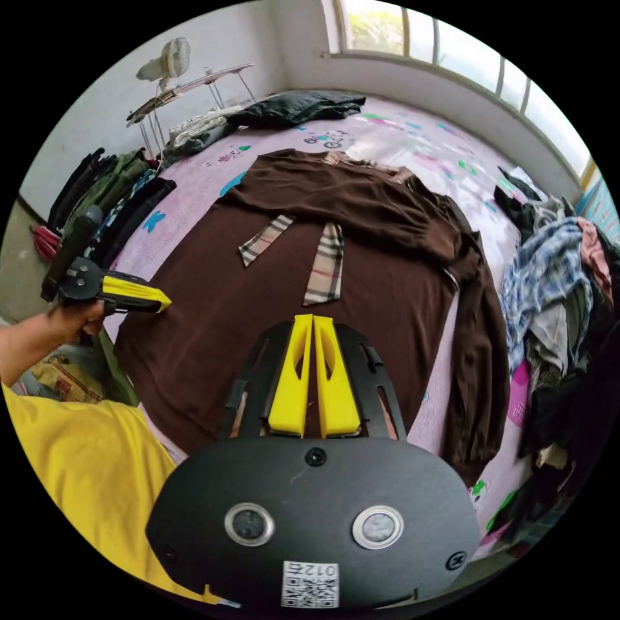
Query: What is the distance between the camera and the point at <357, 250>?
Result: 0.293 meters
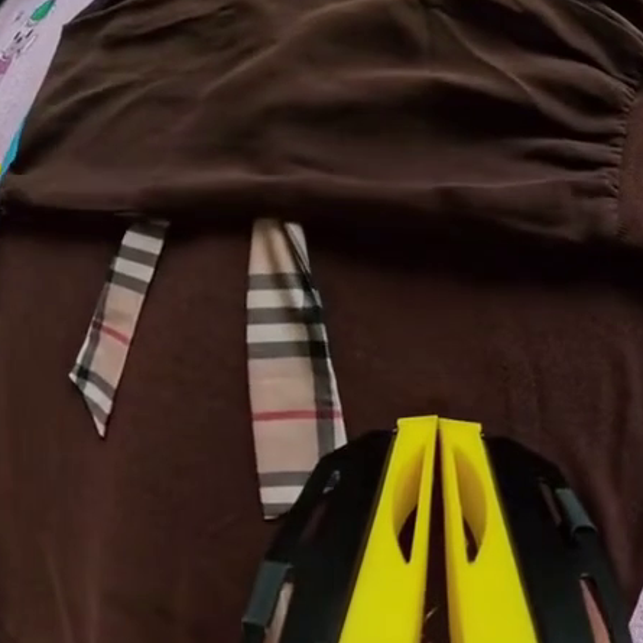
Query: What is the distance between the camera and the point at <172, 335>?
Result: 0.237 meters
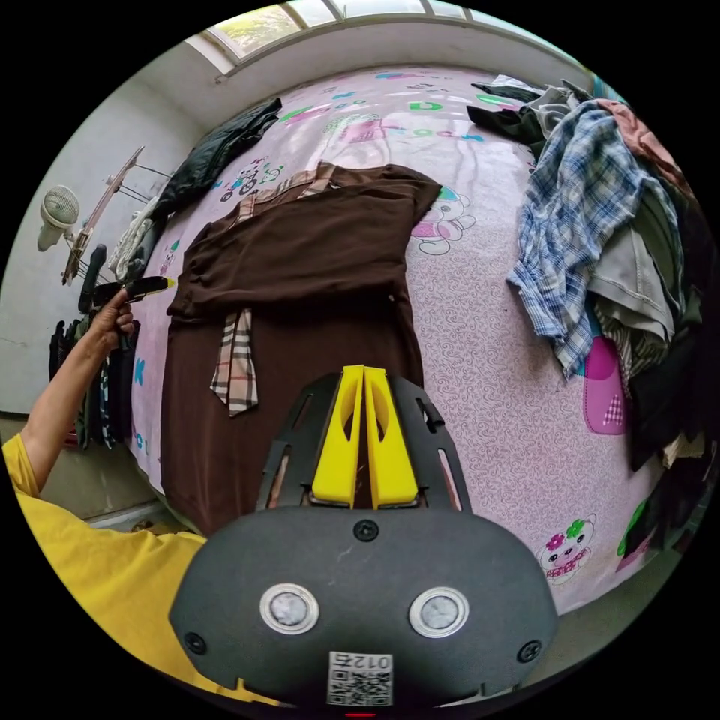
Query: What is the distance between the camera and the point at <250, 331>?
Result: 0.284 meters
